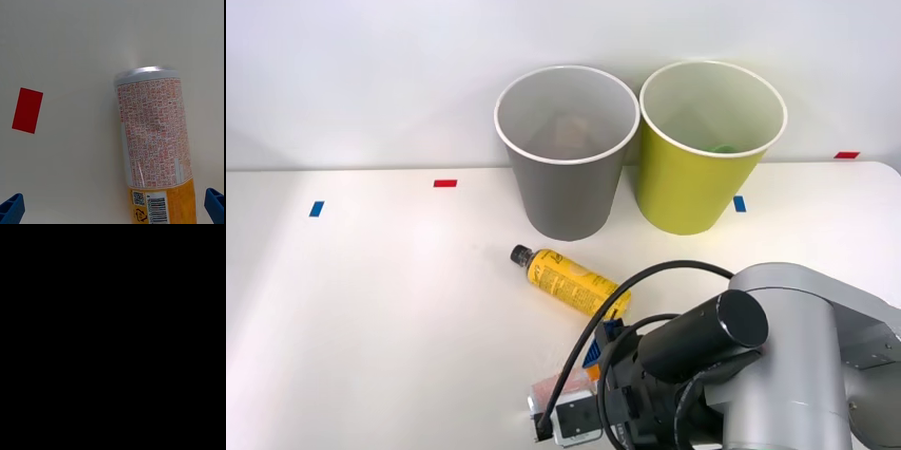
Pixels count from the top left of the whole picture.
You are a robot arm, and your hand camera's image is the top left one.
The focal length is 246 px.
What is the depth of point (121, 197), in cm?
22.3
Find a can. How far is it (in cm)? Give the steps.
Pixel: (153, 161)
Edge pixels: (124, 161), (188, 153)
Size in the image = sqrt((188 - 124)^2 + (161 - 153)^2) = 64 px
True size ≈ 4.9 cm
Depth = focal length * true size / size in the image = 246 * 4.9 / 64 = 18.8 cm
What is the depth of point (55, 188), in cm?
21.4
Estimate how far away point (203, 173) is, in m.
0.235
